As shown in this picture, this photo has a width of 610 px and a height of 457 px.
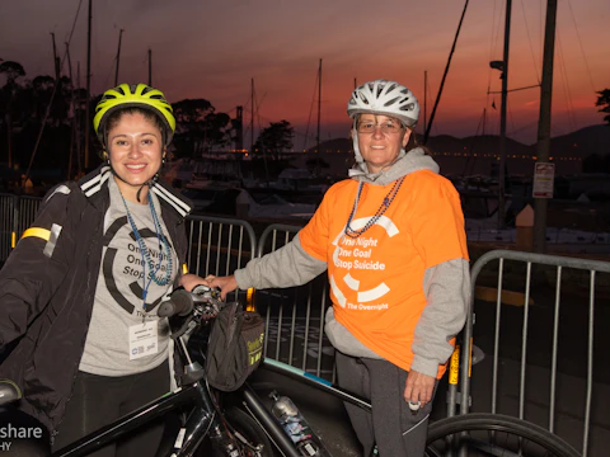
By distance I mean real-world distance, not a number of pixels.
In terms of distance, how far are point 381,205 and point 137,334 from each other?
1.13 m

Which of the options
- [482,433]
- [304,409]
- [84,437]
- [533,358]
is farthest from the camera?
[533,358]

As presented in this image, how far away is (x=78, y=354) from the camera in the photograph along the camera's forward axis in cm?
241

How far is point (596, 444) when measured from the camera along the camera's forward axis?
516 cm

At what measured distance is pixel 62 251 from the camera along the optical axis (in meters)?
2.36

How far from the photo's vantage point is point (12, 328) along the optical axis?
2138 mm

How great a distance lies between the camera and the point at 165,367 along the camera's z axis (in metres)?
2.79

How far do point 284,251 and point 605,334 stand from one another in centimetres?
716

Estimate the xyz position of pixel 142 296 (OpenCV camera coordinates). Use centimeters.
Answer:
(-65, 27, 260)

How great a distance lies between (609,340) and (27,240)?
8.22 m

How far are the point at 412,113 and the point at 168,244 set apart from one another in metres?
1.22

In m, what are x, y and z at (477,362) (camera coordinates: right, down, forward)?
(1.89, 1.47, 7.24)

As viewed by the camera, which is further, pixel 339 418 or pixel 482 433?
pixel 339 418

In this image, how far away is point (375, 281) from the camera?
270 centimetres

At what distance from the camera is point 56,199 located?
2.38 m

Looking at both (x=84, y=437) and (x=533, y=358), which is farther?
(x=533, y=358)

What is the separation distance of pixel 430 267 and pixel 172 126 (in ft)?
4.05

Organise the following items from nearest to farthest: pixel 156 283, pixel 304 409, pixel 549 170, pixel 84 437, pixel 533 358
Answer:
pixel 84 437
pixel 156 283
pixel 304 409
pixel 533 358
pixel 549 170

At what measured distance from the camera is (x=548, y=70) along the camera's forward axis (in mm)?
11820

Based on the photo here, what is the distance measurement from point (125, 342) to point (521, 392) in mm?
2590

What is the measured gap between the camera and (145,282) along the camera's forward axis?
8.56ft

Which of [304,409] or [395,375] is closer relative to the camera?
[395,375]

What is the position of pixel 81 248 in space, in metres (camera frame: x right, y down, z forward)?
(-0.84, 0.07, 2.41)
